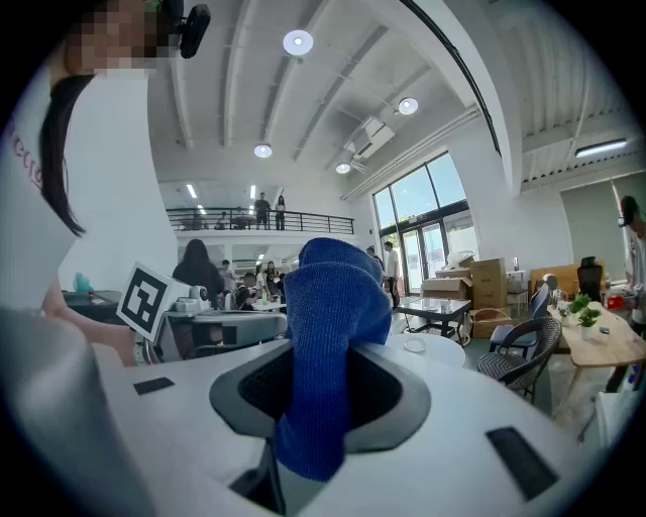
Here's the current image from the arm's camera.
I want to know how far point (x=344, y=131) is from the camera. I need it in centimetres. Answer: 439 centimetres
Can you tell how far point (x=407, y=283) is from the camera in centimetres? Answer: 509 centimetres
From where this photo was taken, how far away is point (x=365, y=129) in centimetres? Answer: 351 centimetres
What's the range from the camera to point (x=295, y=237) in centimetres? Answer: 533 centimetres
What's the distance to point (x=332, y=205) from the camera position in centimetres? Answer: 656 centimetres
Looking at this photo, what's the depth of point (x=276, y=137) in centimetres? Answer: 452 centimetres
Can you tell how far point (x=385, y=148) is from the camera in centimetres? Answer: 461 centimetres
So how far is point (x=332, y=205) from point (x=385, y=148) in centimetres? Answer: 315 centimetres
